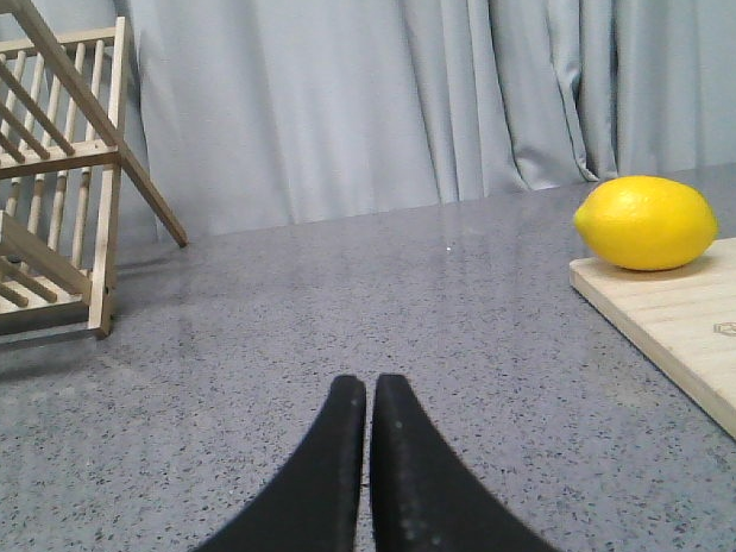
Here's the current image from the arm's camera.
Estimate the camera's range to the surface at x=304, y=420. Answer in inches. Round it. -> 13 in
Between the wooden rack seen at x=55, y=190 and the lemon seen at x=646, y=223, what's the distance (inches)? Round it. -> 21 in
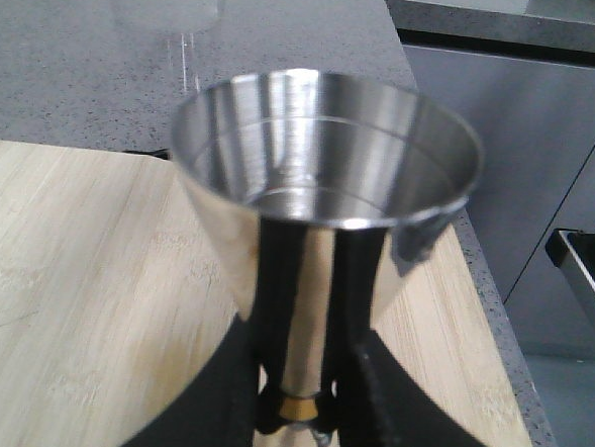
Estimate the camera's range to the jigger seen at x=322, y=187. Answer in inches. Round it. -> 5 in
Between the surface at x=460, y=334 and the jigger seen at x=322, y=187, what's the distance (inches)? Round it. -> 5 in
